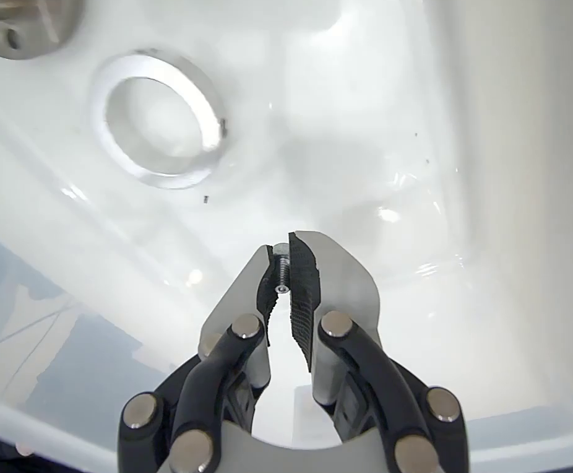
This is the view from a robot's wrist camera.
Q1. How far from the camera would you say pixel <403, 6> is? Answer in cm.
A1. Around 9.6 centimeters.

Q2. What's the as-the-crow-flies distance from the small silver threaded screw at <281, 270> to the shallow white plastic tray at <515, 123>? Answer in cm.
A2. Around 11.5 centimeters.

Q3. How much distance separates the camera from the shallow white plastic tray at <515, 123>? Answer in cm.
A3. It's roughly 11.4 centimeters from the lens.

